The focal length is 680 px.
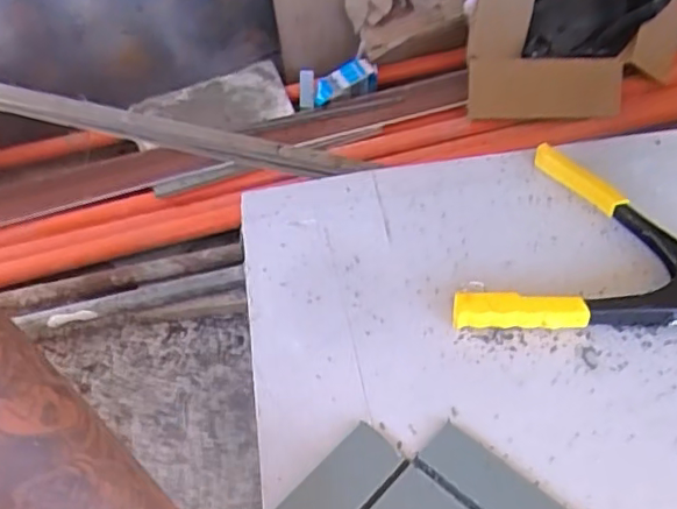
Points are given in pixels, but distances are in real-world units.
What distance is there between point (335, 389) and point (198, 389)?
1.094 m

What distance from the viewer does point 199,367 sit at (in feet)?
5.282

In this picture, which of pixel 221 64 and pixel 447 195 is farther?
pixel 221 64

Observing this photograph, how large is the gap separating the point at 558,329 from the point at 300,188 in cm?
28.0

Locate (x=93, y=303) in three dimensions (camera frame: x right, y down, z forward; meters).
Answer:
(-0.588, 0.119, 1.655)

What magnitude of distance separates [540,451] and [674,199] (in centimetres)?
29.4

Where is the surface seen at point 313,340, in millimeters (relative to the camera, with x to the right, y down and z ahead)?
(-20, 71, 554)

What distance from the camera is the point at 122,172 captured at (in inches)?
75.54

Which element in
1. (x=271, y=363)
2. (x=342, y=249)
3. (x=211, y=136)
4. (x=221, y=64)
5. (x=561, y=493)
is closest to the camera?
(x=561, y=493)

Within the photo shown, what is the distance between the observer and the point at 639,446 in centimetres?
47.8

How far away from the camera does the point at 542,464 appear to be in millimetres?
473

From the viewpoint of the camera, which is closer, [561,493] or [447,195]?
[561,493]

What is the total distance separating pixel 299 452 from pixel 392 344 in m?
0.119

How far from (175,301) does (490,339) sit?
1236 millimetres

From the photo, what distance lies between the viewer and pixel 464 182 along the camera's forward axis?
65.4 cm

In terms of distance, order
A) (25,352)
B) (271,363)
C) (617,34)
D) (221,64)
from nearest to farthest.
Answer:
(25,352) < (271,363) < (617,34) < (221,64)

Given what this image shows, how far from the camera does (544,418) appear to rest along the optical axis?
496 mm

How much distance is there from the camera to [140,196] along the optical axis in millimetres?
1798

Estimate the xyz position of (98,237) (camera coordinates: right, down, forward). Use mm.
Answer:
(-630, -44, 1820)

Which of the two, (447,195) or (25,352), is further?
(447,195)

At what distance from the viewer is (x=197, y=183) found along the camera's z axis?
69.26 inches

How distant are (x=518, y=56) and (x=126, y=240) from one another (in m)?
1.136

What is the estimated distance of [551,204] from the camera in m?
0.638
